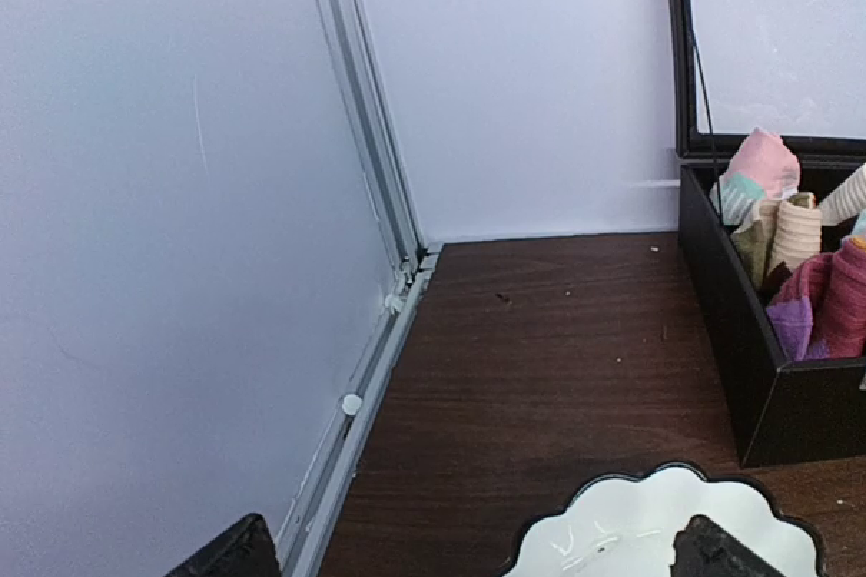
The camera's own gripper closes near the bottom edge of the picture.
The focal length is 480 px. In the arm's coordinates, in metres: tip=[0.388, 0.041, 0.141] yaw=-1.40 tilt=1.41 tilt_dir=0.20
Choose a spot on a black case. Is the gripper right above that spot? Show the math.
Black case: at (796, 411)
Going straight down, the gripper lands: below the picture
Gap right in the picture ≈ 0.141 m
Gap up in the picture ≈ 0.081 m
Picture right, in the arm's axes = (cos(yaw), sin(yaw)) = (cos(-1.40), sin(-1.40)) = (0.170, -0.985)
Picture up, in the arm's axes = (-sin(yaw), cos(yaw)) = (0.985, 0.170)
Move = gap right × picture right + gap up × picture up = 0.141 × (0.170, -0.985) + 0.081 × (0.985, 0.170) = (0.104, -0.125) m
Goal = tip + move = (0.388, 0.041) + (0.104, -0.125) = (0.492, -0.084) m
Distance to move = √(0.104² + (-0.125)²) = 0.163 m
Lined up (within 0.02 m)? 0.163 ≥ 0.02, so no
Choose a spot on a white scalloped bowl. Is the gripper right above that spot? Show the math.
White scalloped bowl: at (593, 564)
Going straight down, the gripper lands: below the picture
Gap right in the picture ≈ 0.032 m
Gap up in the picture ≈ 0.047 m
Picture right, in the arm's axes = (cos(yaw), sin(yaw)) = (cos(-1.40), sin(-1.40)) = (0.170, -0.985)
Picture up, in the arm's axes = (-sin(yaw), cos(yaw)) = (0.985, 0.170)
Move = gap right × picture right + gap up × picture up = 0.032 × (0.170, -0.985) + 0.047 × (0.985, 0.170) = (0.052, -0.024) m
Goal = tip + move = (0.388, 0.041) + (0.052, -0.024) = (0.440, 0.017) m
Distance to move = √(0.052² + (-0.024)²) = 0.057 m
Lined up (within 0.02 m)? 0.057 ≥ 0.02, so no
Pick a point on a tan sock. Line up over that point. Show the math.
Tan sock: at (796, 242)
Going straight down, the gripper lands: below the picture
Gap right in the picture ≈ 0.206 m
Gap up in the picture ≈ 0.199 m
Picture right, in the arm's axes = (cos(yaw), sin(yaw)) = (cos(-1.40), sin(-1.40)) = (0.170, -0.985)
Picture up, in the arm's axes = (-sin(yaw), cos(yaw)) = (0.985, 0.170)
Move = gap right × picture right + gap up × picture up = 0.206 × (0.170, -0.985) + 0.199 × (0.985, 0.170) = (0.231, -0.169) m
Goal = tip + move = (0.388, 0.041) + (0.231, -0.169) = (0.619, -0.128) m
Distance to move = √(0.231² + (-0.169)²) = 0.286 m
Lined up before the move (within 0.02 m)? 0.286 ≥ 0.02, so no
